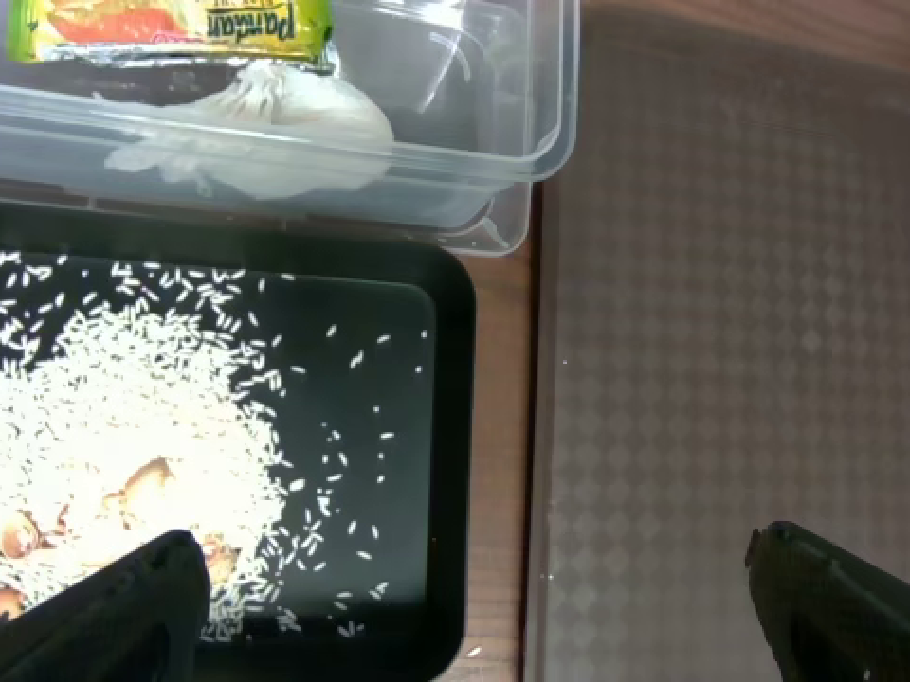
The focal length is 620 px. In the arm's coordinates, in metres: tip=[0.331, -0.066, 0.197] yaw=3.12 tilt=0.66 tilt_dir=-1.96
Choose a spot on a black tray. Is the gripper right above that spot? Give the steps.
Black tray: pixel (382, 287)
Spot straight below the gripper: (353, 476)
Gap right in the picture ~ 0.010 m
Gap up in the picture ~ 0.092 m
Picture right, in the arm's axes = (cos(yaw), sin(yaw)) = (cos(3.12), sin(3.12)) = (-1.000, 0.022)
Picture up, in the arm's axes = (-sin(yaw), cos(yaw)) = (-0.022, -1.000)
Move = gap right * picture right + gap up * picture up = 0.010 * (-1.000, 0.022) + 0.092 * (-0.022, -1.000) = (-0.012, -0.092) m
Goal = tip + move = (0.331, -0.066) + (-0.012, -0.092) = (0.319, -0.158) m
Distance to move = sqrt((-0.012)**2 + (-0.092)**2) = 0.093 m
Lined up (within 0.02 m)? 0.093 >= 0.02, so no
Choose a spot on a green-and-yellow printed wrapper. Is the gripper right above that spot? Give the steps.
Green-and-yellow printed wrapper: pixel (109, 31)
Spot straight below the gripper: (353, 476)
Gap right in the picture ~ -0.116 m
Gap up in the picture ~ 0.194 m
Picture right, in the arm's axes = (cos(yaw), sin(yaw)) = (cos(3.12), sin(3.12)) = (-1.000, 0.022)
Picture up, in the arm's axes = (-sin(yaw), cos(yaw)) = (-0.022, -1.000)
Move = gap right * picture right + gap up * picture up = -0.116 * (-1.000, 0.022) + 0.194 * (-0.022, -1.000) = (0.112, -0.197) m
Goal = tip + move = (0.331, -0.066) + (0.112, -0.197) = (0.443, -0.263) m
Distance to move = sqrt(0.112**2 + (-0.197)**2) = 0.227 m
Lined up (within 0.02 m)? 0.227 >= 0.02, so no
